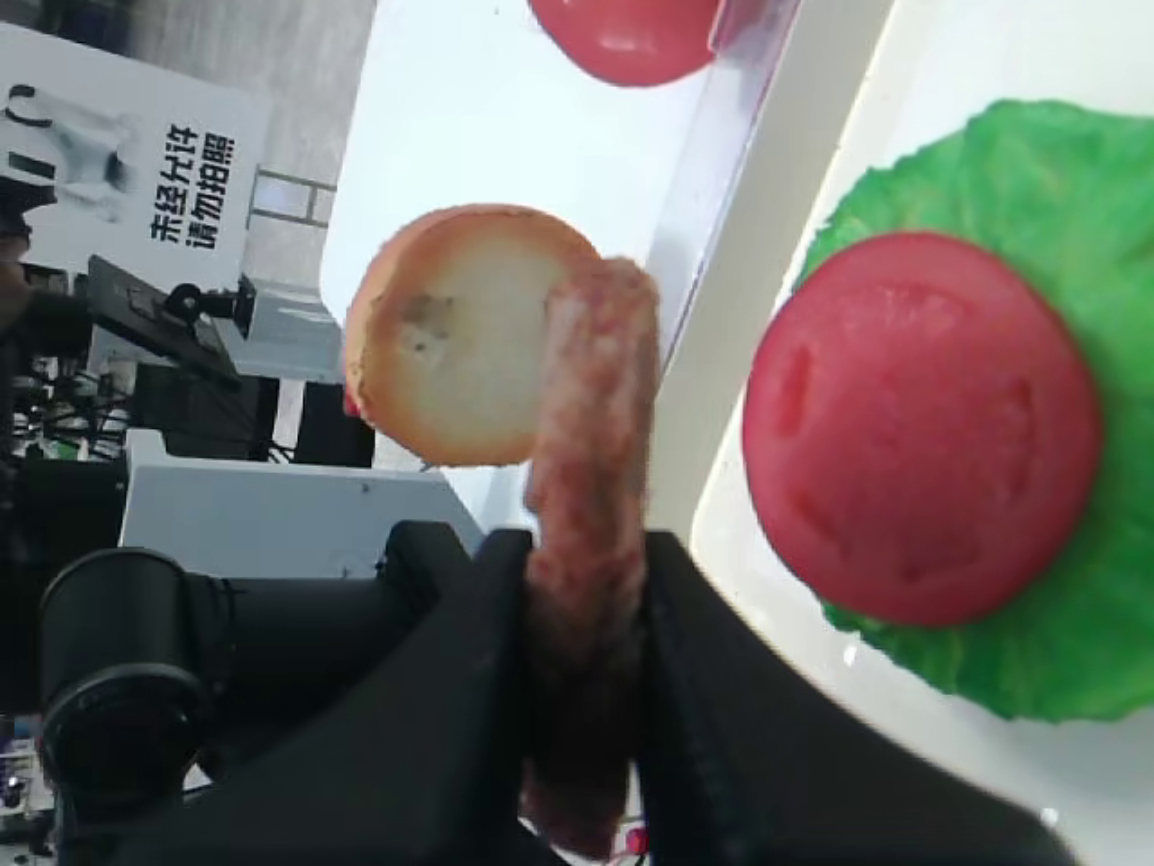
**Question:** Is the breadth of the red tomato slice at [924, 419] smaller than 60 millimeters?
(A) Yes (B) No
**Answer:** B

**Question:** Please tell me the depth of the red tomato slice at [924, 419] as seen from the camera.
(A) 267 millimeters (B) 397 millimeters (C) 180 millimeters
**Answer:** C

